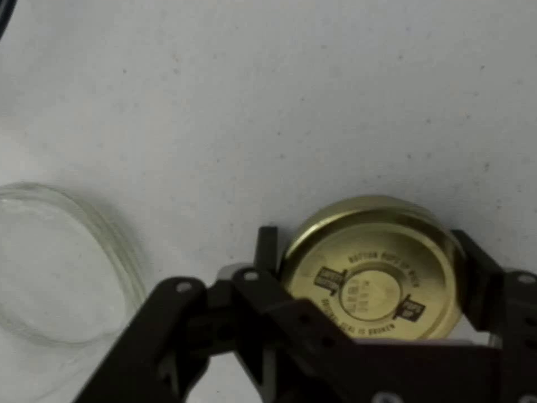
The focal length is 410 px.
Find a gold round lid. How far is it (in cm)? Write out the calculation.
Location: (372, 279)
Edge pixels: (287, 263), (457, 270)
Apparent size = √((457 − 287)² + (270 − 263)²) = 170 px
Real size ≈ 5.6 cm
Distance = focal length × real size / apparent size = 410 × 5.6 / 170 = 13.5 cm
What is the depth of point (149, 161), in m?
0.163
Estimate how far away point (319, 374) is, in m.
0.079
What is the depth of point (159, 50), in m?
0.150
